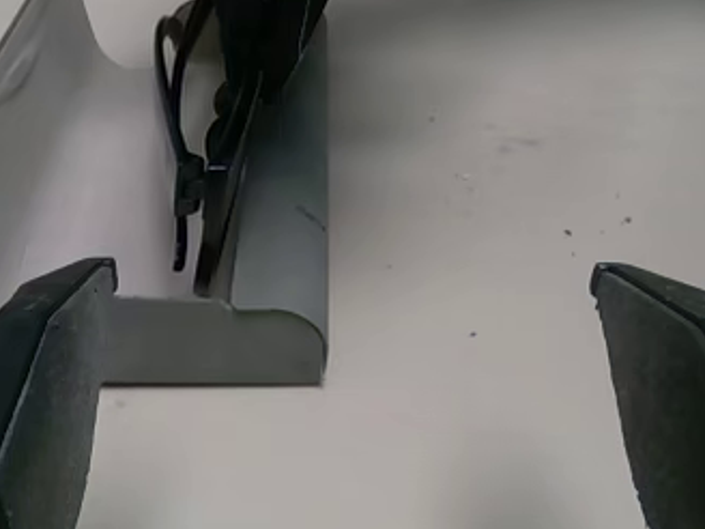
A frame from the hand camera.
<question>So how far away from us is pixel (x=448, y=336) in this picture? I need it in centimeters.</question>
<answer>20.7 centimeters</answer>
<question>What's the range from the camera to pixel (x=471, y=119)? I need it in centimeters.</question>
<answer>27.2 centimeters</answer>
<question>Estimate how far from the lens pixel (x=170, y=209) is. I need it in centimeters.</question>
<answer>24.2 centimeters</answer>
<question>Estimate the camera's range to pixel (x=310, y=110). I need it in centimeters.</question>
<answer>24.1 centimeters</answer>
